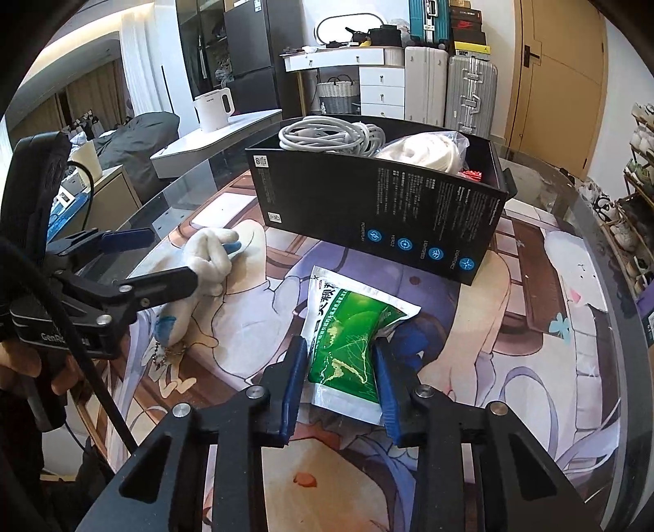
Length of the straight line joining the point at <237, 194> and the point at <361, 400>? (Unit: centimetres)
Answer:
25.7 centimeters
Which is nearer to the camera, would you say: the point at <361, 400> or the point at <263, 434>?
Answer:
The point at <263, 434>
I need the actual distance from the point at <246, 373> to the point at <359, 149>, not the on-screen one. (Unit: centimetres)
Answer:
17.1 centimeters
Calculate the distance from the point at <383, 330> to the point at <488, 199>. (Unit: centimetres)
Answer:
8.9 centimeters
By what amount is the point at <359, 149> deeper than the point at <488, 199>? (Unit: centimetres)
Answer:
6.0 centimeters
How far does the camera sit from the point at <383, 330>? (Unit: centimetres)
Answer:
12.7 centimeters
